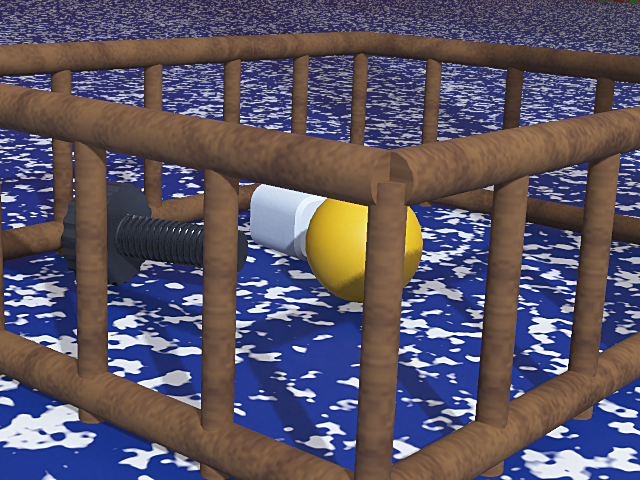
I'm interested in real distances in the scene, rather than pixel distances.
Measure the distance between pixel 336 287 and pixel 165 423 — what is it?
0.133 metres

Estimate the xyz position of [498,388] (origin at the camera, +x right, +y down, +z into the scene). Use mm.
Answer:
(43, 36, 264)

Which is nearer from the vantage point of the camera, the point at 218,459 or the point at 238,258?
the point at 218,459

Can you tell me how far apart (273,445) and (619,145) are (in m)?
0.118

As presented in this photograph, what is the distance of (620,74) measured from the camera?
483 mm

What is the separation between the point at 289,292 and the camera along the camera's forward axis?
0.411 meters

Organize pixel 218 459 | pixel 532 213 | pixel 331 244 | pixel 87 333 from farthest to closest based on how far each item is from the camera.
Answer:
pixel 532 213 → pixel 331 244 → pixel 87 333 → pixel 218 459

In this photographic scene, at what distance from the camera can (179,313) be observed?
0.382 meters

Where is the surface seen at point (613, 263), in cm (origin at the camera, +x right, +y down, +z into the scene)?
(12.6, 1.0, 47.0)

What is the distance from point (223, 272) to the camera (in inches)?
9.81

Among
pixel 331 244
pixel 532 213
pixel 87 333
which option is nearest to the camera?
pixel 87 333

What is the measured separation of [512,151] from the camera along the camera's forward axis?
24.2 centimetres

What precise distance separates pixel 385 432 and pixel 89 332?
9.4cm

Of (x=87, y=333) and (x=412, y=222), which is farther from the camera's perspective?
(x=412, y=222)

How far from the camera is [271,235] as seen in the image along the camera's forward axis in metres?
0.459

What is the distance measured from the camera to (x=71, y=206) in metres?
0.397

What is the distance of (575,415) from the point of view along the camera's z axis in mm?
296

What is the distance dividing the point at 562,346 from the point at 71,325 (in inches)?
6.44

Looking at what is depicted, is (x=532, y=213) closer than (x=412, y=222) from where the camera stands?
No

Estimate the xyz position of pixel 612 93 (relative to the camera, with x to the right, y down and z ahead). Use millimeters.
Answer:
(131, -66, 492)

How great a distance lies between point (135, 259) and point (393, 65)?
946 millimetres

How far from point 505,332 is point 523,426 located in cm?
2.8

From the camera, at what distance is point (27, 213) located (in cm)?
51.6
